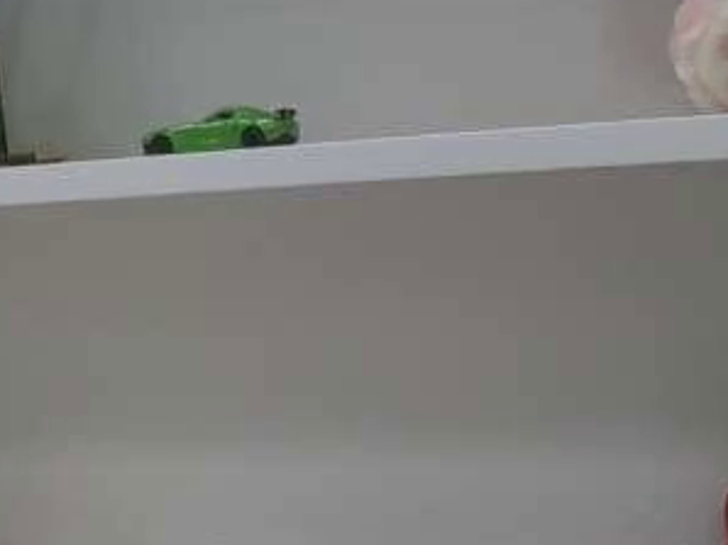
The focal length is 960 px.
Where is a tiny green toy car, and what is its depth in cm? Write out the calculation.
Position in the image: (240, 128)
Opposite edges: (151, 136), (297, 123)
Apparent size = √((297 - 151)² + (136 - 123)²) = 147 px
Real size ≈ 7.7 cm
Depth = focal length · real size / apparent size = 960 · 7.7 / 147 = 50.3 cm
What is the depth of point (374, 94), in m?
0.654
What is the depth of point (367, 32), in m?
0.648
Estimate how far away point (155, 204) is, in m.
0.705
